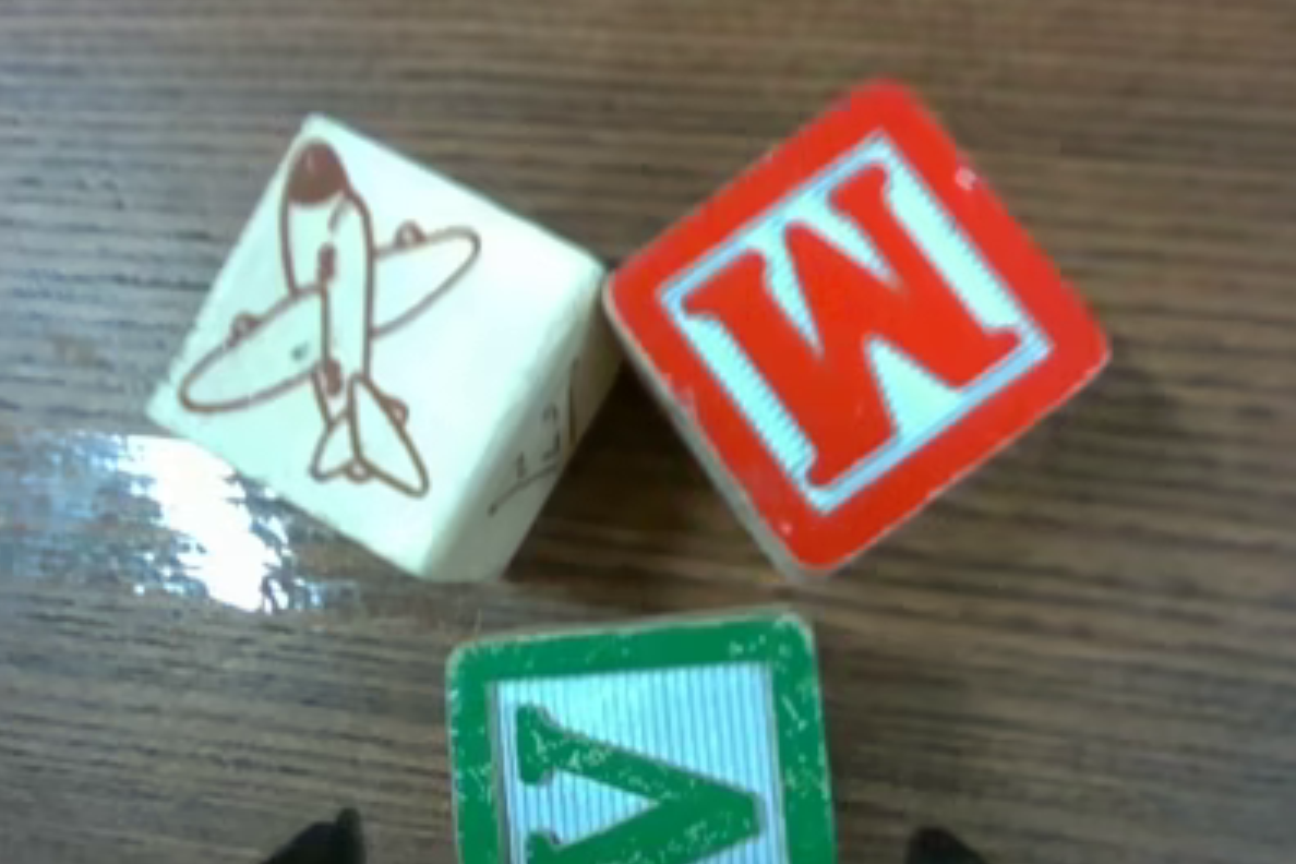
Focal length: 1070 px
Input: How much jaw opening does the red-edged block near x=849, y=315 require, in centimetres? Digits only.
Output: 3.0
